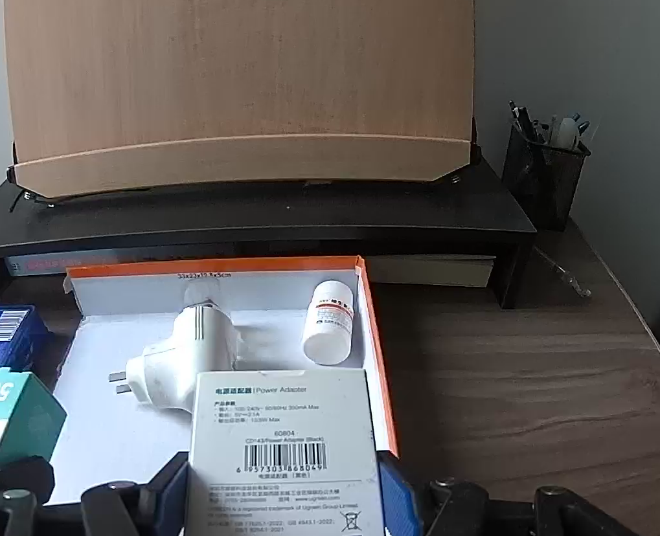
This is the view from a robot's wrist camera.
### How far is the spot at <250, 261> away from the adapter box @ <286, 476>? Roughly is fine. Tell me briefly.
~0.24 meters

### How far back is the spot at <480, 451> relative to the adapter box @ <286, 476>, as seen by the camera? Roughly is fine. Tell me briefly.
Something like 0.16 meters.

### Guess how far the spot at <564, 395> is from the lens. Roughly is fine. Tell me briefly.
Estimated at 0.31 meters.

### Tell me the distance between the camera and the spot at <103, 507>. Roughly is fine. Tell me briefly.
0.08 meters.

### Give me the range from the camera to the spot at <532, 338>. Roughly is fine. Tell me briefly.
0.36 meters from the camera.

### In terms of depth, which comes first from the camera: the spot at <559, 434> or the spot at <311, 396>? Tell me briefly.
It looks like the spot at <311, 396> is nearer.

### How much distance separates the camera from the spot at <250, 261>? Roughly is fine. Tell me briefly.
I'd estimate 0.35 meters.

